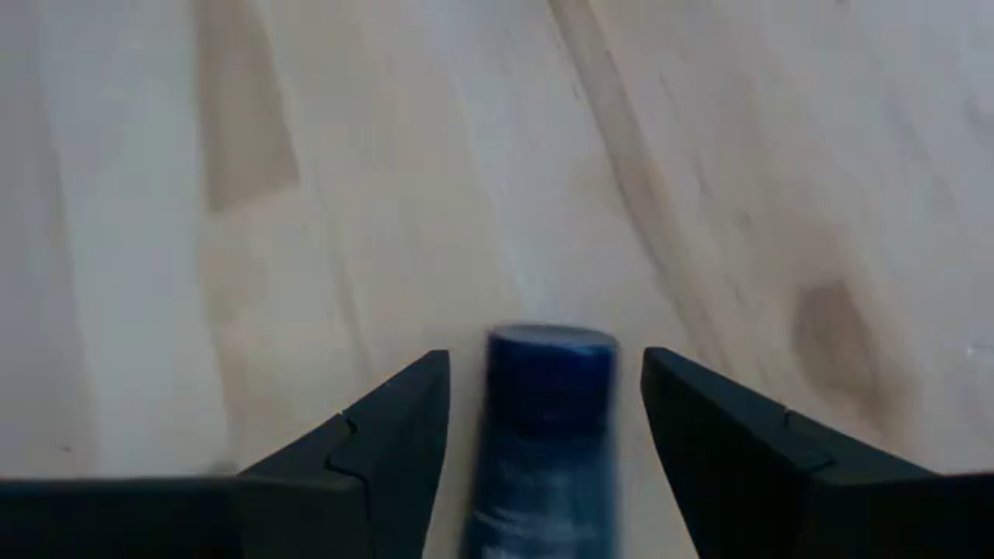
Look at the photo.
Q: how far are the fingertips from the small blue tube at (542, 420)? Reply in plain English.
Estimated at 1.2 cm.

